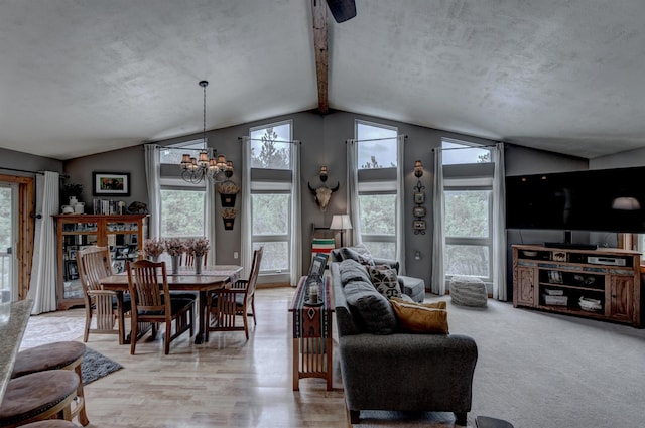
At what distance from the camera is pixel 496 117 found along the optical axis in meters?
4.34

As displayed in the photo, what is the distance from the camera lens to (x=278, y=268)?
20.0 feet

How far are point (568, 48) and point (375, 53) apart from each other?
1.91 metres

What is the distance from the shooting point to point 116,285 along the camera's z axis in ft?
10.6

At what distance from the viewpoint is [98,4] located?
2305 mm

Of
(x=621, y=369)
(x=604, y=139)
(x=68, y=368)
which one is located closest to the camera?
(x=68, y=368)

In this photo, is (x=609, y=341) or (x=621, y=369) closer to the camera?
(x=621, y=369)

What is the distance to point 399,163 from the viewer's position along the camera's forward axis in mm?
5754

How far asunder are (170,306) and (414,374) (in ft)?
8.57

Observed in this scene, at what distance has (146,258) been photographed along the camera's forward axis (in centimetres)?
394

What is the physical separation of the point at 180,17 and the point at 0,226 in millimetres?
4142

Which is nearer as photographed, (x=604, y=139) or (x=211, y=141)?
(x=604, y=139)

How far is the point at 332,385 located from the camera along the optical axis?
2.54m

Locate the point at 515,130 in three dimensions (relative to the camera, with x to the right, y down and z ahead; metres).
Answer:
(3.02, -1.31, 4.59)

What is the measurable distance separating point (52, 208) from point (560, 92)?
715cm

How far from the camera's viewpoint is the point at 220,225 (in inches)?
225

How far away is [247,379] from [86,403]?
1.25 meters

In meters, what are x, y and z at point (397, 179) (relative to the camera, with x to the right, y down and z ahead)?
(1.47, -0.67, 5.75)

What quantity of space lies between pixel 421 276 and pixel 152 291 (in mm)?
4524

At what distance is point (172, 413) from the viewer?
220 cm

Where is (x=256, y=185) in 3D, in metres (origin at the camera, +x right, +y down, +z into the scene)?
(-1.33, -0.57, 5.89)

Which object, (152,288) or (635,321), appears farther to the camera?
(635,321)

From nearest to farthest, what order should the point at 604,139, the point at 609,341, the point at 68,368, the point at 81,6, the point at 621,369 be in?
the point at 68,368, the point at 81,6, the point at 621,369, the point at 609,341, the point at 604,139
